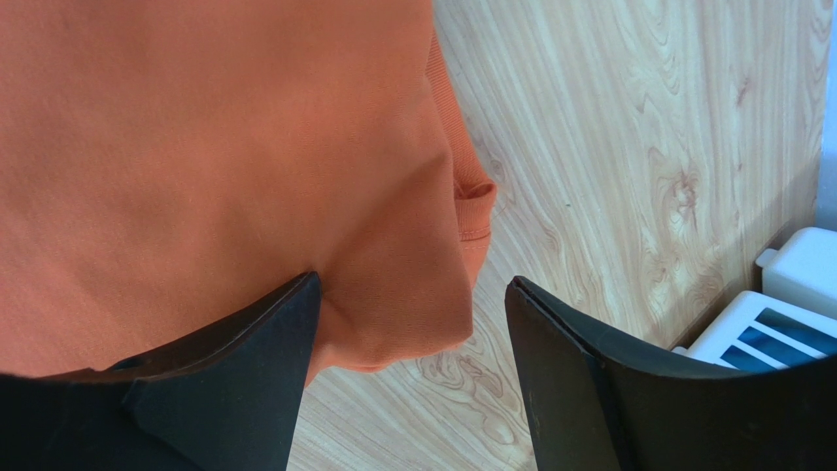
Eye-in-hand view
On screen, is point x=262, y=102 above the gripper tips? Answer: yes
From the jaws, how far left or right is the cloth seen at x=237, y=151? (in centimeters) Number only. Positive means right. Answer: -5.1
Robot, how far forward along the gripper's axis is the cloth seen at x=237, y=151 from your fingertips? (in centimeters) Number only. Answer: 1.6
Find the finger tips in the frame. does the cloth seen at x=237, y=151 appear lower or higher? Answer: higher
